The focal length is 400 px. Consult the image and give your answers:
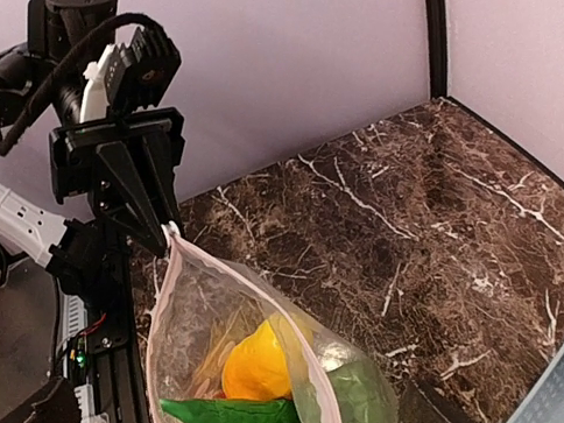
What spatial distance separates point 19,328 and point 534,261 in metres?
0.821

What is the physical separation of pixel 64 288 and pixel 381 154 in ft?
1.850

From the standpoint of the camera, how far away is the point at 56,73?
0.262 m

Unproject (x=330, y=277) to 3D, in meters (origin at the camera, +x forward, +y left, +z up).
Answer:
(0.541, -0.067, -0.091)

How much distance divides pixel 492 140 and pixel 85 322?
76.6 centimetres

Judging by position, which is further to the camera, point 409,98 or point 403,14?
point 409,98

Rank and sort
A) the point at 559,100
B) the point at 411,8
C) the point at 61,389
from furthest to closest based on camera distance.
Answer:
the point at 411,8 → the point at 559,100 → the point at 61,389

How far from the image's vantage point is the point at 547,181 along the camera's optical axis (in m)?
0.568

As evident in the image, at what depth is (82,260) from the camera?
18.83 inches

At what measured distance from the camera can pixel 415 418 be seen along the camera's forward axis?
0.290 ft

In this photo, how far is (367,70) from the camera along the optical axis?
744mm

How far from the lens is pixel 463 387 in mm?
395

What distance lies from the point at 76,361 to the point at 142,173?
410mm

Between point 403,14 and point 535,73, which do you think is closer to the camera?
point 535,73

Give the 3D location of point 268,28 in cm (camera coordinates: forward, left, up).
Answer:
(62.2, 1.7, 30.6)

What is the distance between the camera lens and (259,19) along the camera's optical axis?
0.607m

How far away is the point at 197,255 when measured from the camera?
0.734 feet

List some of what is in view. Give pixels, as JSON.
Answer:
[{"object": "bag", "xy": [225, 319]}]
